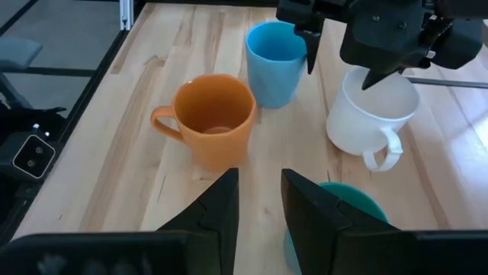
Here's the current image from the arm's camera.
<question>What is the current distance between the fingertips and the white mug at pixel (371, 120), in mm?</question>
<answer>191 mm</answer>
